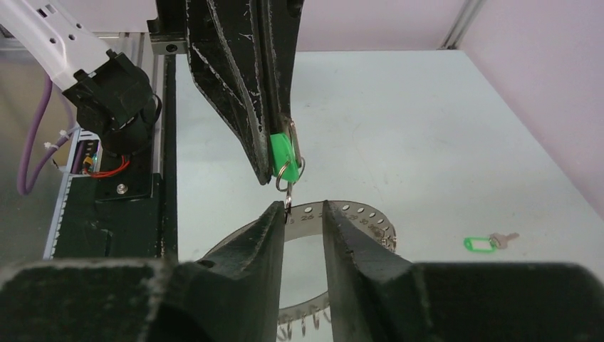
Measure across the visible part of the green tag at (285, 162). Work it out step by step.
True size ~ 2.1 cm
Edge pixels: (283, 133), (287, 181)
Size in pixels = sqrt((287 - 283)**2 + (181 - 133)**2) = 48 px
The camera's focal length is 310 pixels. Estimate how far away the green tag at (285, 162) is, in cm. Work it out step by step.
Distance = focal length * true size / size in pixels = 310 * 2.1 / 48 = 13.6 cm
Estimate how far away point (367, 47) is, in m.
0.803
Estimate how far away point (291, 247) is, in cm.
41.7
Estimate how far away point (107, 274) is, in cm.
3.3
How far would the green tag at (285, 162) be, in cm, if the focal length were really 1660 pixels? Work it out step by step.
Distance = focal length * true size / size in pixels = 1660 * 2.1 / 48 = 72.6 cm
